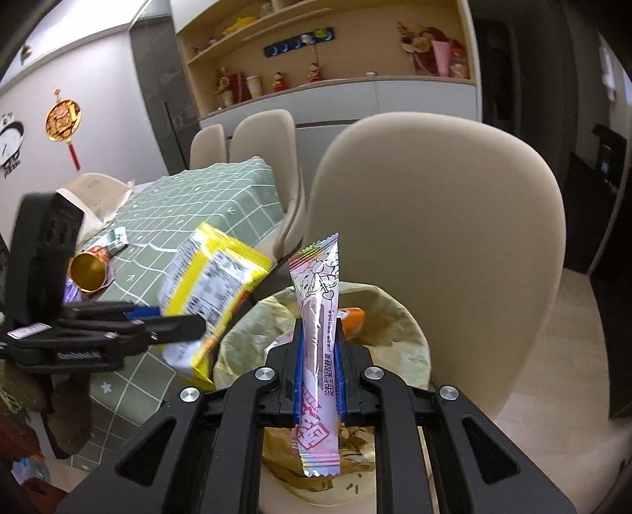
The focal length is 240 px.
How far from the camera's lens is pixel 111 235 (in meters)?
0.368

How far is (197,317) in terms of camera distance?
0.495 feet

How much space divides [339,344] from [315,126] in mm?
1180

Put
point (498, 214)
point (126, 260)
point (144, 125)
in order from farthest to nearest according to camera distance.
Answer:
point (144, 125), point (126, 260), point (498, 214)

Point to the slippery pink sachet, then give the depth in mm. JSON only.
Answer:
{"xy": [318, 316], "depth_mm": 103}

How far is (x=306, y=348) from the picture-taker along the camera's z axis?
9.6 centimetres

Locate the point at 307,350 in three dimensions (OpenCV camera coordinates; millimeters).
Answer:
(-3, 35, 95)

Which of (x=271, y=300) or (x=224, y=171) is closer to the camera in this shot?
(x=271, y=300)

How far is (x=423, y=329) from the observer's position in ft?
0.986

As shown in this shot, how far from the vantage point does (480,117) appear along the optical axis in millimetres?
646

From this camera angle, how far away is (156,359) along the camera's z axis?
0.787 ft

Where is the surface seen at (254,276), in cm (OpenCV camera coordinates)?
(-4.4, 0.7, 17.2)

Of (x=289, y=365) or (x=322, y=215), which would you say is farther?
(x=322, y=215)

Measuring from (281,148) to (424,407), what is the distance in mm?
958

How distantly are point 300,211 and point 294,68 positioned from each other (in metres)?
0.973

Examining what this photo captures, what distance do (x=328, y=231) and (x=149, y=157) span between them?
234.8 centimetres

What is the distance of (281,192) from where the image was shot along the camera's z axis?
36.97 inches

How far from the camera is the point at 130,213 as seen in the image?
559 millimetres
